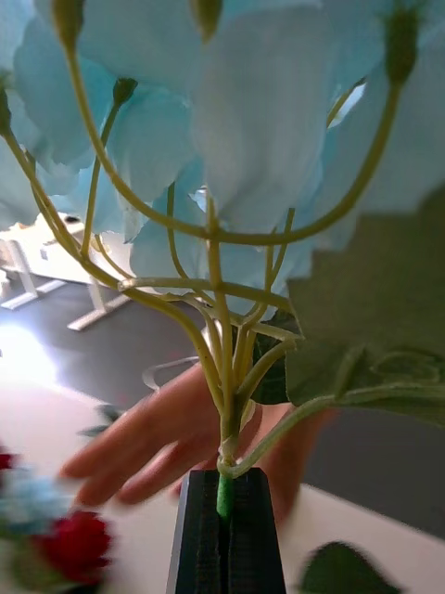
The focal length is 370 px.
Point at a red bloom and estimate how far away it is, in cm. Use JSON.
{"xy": [79, 548], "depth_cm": 38.7}
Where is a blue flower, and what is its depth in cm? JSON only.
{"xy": [23, 502], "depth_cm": 44.9}
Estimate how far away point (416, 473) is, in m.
1.259
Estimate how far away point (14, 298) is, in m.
3.601
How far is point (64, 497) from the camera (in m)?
0.510
